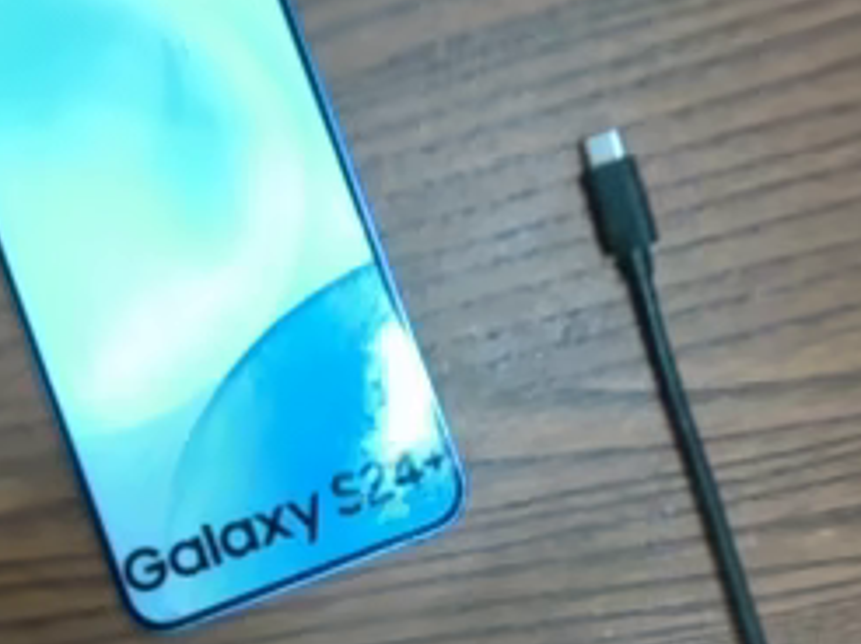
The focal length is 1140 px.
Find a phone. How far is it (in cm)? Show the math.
Location: (124, 68)
Edges: (11, 286), (347, 163)
Size in the image = sqrt((347 - 11)^2 + (286 - 163)^2) = 358 px
Physical size ≈ 7.4 cm
Depth = focal length * physical size / size in the image = 1140 * 7.4 / 358 = 23.6 cm
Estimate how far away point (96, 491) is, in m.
0.23
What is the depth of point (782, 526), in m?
0.25
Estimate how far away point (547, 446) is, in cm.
25.0
